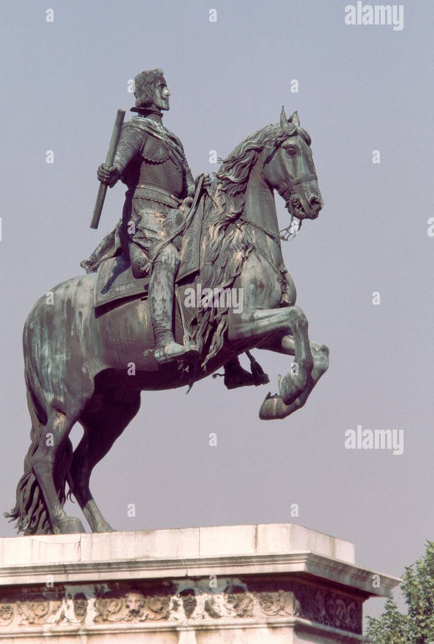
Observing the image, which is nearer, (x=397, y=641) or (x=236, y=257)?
(x=236, y=257)

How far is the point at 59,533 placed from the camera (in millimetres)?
17947

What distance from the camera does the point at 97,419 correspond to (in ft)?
62.3

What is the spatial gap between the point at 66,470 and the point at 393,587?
3.64 m

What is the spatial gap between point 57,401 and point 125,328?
3.80ft

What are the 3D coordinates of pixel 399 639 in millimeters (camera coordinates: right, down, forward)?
(4744, 8250, 45781)

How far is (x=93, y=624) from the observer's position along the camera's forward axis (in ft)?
55.8

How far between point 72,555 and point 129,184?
4135 millimetres

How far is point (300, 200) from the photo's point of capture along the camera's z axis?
1775 centimetres

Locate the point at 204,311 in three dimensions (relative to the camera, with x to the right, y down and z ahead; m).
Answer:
(-0.13, -0.11, 17.53)

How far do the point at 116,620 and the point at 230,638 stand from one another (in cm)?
120

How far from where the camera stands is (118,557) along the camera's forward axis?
16980mm

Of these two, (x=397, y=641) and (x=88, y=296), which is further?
(x=397, y=641)

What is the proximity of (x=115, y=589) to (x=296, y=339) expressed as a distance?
9.77 feet

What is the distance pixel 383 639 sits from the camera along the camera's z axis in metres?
45.7

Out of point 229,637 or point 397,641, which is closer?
point 229,637

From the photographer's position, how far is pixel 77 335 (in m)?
18.5

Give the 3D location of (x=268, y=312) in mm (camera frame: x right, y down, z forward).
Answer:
(510, -94, 17298)

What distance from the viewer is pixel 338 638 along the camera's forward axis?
17.2 m

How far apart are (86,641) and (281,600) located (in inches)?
79.5

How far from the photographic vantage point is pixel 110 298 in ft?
59.6
